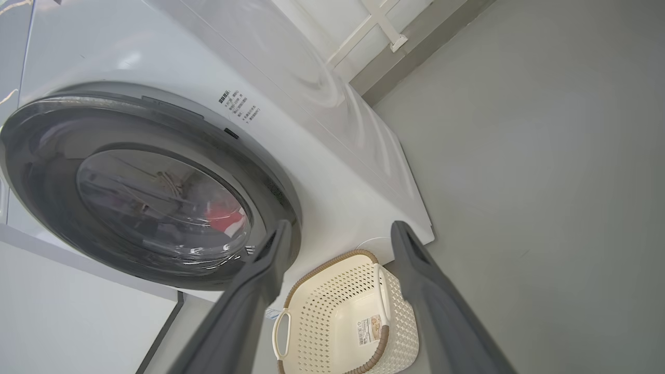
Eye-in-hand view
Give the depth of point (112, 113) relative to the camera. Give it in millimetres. ~295 mm
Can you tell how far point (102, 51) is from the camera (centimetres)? ~28.7 cm
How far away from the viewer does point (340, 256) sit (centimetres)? ~57.3 cm
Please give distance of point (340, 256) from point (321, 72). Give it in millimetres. ~420 mm
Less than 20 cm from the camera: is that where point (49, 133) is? no
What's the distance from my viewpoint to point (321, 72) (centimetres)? ~57.2 cm
